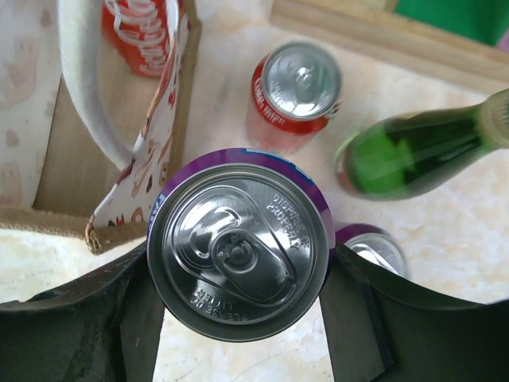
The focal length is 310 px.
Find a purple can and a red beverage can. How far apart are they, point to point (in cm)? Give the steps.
Purple can: pixel (241, 243), depth ≈ 9.2 cm
Red beverage can: pixel (296, 81), depth ≈ 20.2 cm
Offset across the image ≈ 9.3 cm
Depth offset = 20.2 − 9.2 = 11.0 cm
Straight-line distance = √(offset across the image² + depth offset²) = √(9.3² + 11.0²) = 14.4 cm
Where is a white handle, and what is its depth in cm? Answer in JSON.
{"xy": [78, 15], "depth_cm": 7.5}
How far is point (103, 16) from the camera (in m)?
0.21
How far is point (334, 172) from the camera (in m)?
0.32
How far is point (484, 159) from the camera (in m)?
0.33
